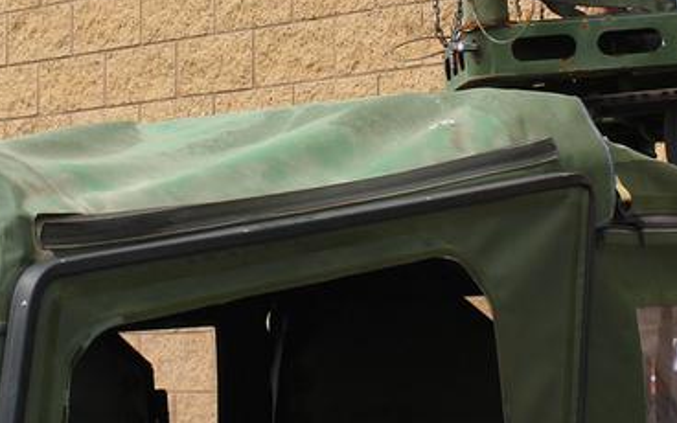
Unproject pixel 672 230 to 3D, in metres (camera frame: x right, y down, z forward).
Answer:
(0.54, 0.03, 3.53)

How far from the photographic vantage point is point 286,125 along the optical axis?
3528 millimetres

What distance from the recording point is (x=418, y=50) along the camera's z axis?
896 centimetres

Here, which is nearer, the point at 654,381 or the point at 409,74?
the point at 654,381

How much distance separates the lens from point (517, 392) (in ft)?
10.6

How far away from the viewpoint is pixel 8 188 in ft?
9.57

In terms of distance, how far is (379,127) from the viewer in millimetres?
3454

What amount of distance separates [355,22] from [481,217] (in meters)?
6.05

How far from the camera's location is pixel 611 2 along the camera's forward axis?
5.09 m

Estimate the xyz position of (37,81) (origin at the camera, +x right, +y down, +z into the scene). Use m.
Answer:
(-1.50, -0.65, 10.72)

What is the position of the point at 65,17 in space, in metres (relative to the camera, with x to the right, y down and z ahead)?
(-1.35, -0.96, 10.64)

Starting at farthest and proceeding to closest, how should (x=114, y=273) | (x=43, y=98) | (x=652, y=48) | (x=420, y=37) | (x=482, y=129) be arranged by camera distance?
1. (x=43, y=98)
2. (x=420, y=37)
3. (x=652, y=48)
4. (x=482, y=129)
5. (x=114, y=273)

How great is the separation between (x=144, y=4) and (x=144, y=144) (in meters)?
6.81

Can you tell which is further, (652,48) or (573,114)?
(652,48)

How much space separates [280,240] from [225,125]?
61 cm

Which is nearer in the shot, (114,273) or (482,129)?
(114,273)

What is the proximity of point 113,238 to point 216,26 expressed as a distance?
278 inches

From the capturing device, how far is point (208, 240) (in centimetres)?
294

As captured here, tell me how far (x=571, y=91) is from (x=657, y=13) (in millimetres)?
387

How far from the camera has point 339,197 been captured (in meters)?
3.14

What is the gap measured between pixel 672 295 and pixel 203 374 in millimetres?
1489

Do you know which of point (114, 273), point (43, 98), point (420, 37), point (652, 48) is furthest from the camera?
point (43, 98)

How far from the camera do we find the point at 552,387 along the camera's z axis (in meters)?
3.27
